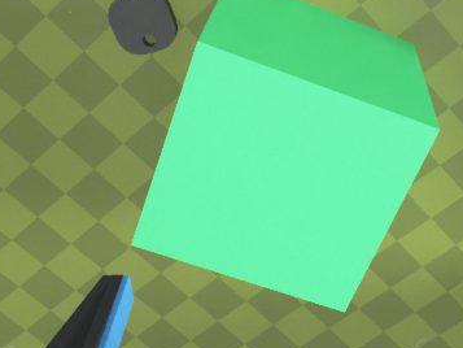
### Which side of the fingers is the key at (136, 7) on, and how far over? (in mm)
54 mm to the left

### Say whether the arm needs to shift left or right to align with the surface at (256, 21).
Left

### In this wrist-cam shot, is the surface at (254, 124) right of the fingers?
Nope

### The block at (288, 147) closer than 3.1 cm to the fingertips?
Nope

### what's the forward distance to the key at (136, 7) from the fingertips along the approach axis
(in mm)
114 mm

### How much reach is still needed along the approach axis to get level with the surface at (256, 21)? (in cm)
8.3 cm

